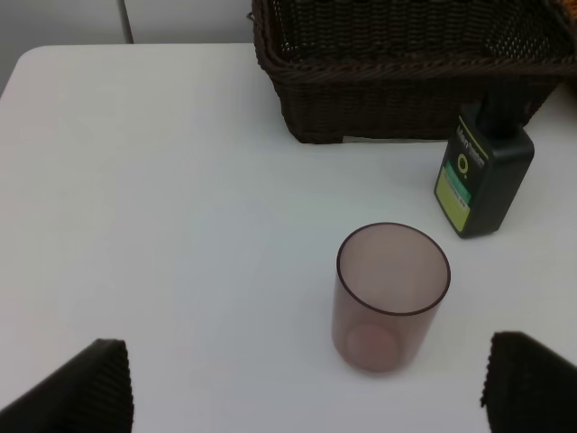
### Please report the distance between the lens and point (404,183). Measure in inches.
approximately 19.9 in

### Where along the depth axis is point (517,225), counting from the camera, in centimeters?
approximately 47.6 cm

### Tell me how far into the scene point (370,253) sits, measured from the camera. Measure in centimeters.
approximately 36.8 cm

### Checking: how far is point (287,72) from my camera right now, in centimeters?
approximately 44.7 cm

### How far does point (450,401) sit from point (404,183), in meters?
approximately 0.206 m

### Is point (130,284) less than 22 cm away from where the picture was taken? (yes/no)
no

